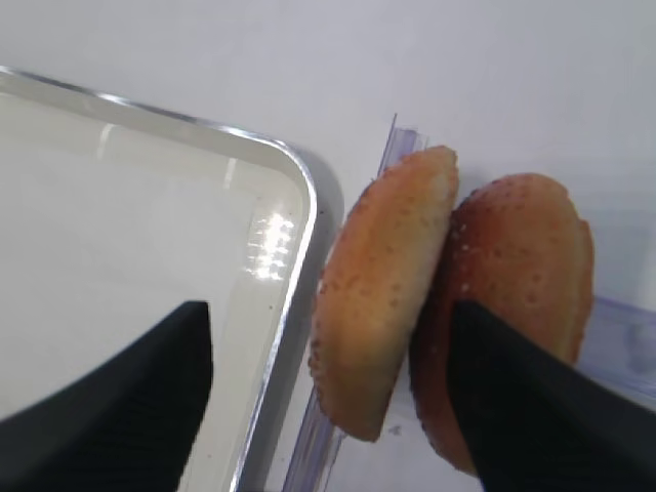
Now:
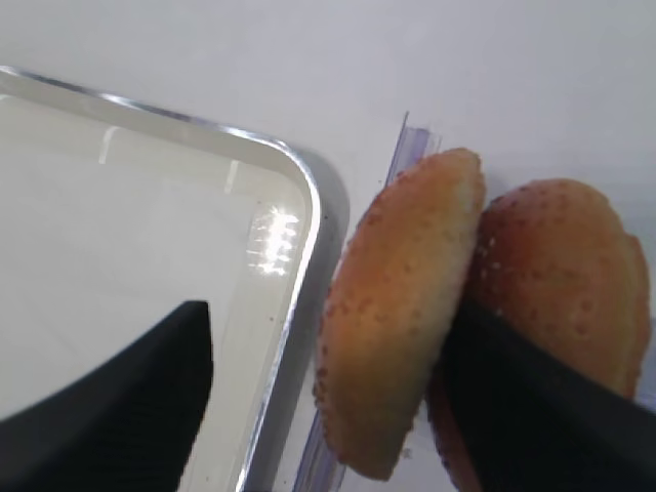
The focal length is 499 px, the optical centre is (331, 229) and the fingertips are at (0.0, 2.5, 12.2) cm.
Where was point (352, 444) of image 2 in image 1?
[341, 404]
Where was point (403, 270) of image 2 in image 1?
[386, 251]
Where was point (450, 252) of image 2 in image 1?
[426, 235]
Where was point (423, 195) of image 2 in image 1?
[404, 186]
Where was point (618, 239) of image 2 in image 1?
[569, 222]
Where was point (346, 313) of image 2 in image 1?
[336, 290]
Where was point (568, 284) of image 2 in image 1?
[523, 260]
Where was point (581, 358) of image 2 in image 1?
[532, 323]
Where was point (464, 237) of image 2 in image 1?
[439, 222]
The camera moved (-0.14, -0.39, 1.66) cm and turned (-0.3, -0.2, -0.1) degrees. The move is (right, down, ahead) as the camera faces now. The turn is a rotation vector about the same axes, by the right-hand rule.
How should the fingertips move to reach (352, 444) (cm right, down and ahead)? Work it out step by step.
In image 1: (341, 404)
Lens distortion: small
With the camera's turn undone = (341, 404) rotated by (0.3, 0.2, 0.1) degrees = (342, 401)
Parallax in y = 401 - 444 = -43 px
Pixels from centre = 401 - 229 = 172 px
Depth = (focal length × move down - pixels from centre × move ahead) / parallax = (499 × (-0.39) - 172 × 1.66) / (-43) = (-194.61 - 285.52) / (-43) = -480.13 / (-43) = 11.2 cm
Right of the camera = (x - centre x) × depth / focal length = (352 - 331) × 11.2 / 499 = 0.5 cm
Down from the camera = (y - centre y) × depth / focal length = (444 - 229) × 11.2 / 499 = 4.8 cm
From the fingertips = (right, down, depth) - fingertips = (0.5, 4.8, 11.2) - (0.0, 2.5, 12.2) = (0.5, 2.3, -1.0) cm
Would closing now pinch that exact spot? maybe
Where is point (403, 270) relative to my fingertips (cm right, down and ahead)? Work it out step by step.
In image 1: (386, 251)
Lens distortion: small, but the point shifts too little to triangulate reliably
Depth by eye ≈ 10.7 cm
Right of the camera = (x - centre x) × depth / focal length = (403 - 331) × 10.7 / 499 = 1.5 cm
Down from the camera = (y - centre y) × depth / focal length = (270 - 229) × 10.7 / 499 = 0.9 cm
From the fingertips = (right, down, depth) - fingertips = (1.5, 0.9, 10.7) - (0.0, 2.5, 12.2) = (1.5, -1.6, -1.5) cm
Would closing now pinch that exact spot? no
